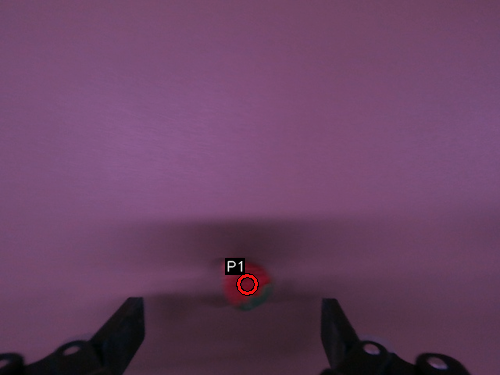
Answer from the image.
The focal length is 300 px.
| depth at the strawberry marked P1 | 195 millimeters. |
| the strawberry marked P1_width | 32 millimeters. |
